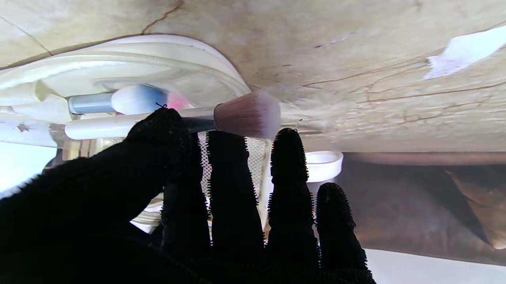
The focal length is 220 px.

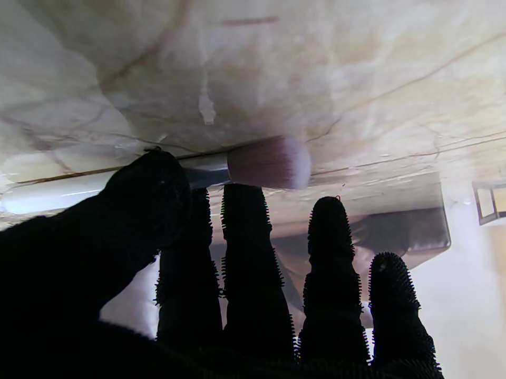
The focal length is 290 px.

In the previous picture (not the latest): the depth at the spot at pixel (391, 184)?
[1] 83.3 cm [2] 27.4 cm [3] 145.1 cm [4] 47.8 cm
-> 4
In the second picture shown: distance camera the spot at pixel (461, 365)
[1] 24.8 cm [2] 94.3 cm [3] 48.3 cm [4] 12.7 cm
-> 3
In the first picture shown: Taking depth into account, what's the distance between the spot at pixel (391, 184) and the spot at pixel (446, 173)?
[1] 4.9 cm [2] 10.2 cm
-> 2
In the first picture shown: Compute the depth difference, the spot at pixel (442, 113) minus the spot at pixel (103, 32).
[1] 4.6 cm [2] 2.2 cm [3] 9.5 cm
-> 3
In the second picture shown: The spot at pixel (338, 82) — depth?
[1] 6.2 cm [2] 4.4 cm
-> 1
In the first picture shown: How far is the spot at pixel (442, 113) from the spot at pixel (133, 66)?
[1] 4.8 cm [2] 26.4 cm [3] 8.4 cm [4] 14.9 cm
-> 2
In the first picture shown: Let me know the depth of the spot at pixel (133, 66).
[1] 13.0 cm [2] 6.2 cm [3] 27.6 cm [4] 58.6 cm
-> 1
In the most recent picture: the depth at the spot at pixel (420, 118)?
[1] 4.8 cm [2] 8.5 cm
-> 2
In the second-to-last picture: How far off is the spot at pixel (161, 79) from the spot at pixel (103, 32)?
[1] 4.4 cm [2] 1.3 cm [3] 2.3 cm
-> 1
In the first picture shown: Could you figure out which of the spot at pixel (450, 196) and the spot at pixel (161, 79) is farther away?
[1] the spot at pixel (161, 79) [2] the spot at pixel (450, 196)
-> 2
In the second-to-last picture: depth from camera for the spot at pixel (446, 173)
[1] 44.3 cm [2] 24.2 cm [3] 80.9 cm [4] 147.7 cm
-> 1
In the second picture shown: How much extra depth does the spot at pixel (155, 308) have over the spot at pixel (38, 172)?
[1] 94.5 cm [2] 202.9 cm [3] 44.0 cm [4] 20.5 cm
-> 3
